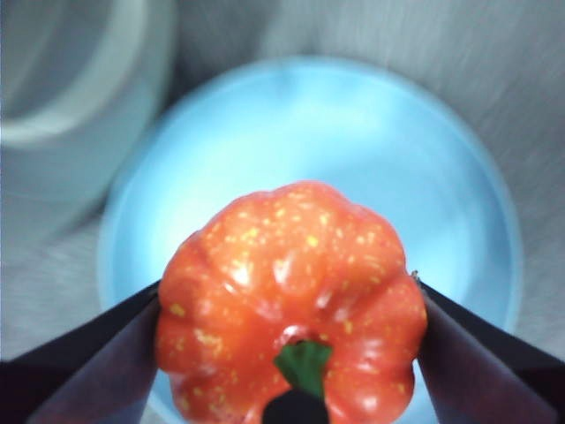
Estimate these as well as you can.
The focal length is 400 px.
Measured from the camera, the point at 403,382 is 9.6 centimeters away.
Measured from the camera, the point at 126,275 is 21.2 centimeters away.
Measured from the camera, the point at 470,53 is 22.4 centimeters away.
